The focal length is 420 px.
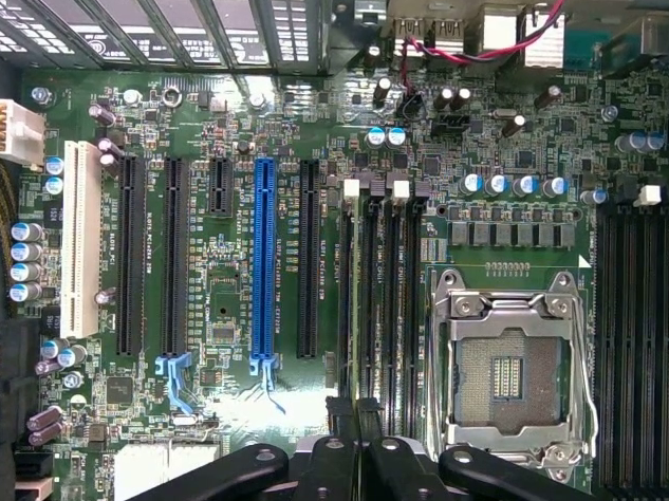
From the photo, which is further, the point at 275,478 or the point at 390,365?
the point at 390,365

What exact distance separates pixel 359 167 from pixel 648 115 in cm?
14.6

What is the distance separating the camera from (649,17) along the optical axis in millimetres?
178

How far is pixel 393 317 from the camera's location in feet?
0.64

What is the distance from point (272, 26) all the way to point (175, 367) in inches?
5.77

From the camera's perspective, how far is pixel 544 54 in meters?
0.17

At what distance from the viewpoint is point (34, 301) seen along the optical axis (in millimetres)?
189

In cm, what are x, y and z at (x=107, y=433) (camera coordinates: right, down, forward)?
(-10.6, 8.6, 19.1)

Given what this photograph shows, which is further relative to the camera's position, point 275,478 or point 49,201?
point 49,201

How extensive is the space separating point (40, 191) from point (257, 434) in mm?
152

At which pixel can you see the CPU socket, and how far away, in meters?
(508,366), 0.197 meters

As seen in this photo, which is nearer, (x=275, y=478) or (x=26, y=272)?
(x=275, y=478)

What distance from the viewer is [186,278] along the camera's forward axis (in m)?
0.19

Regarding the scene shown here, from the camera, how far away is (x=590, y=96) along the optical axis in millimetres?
204

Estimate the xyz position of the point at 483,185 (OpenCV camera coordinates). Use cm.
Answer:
(7.2, -3.1, 20.0)

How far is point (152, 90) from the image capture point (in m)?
0.20

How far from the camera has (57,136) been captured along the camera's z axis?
193 mm

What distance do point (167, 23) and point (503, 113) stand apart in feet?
0.50
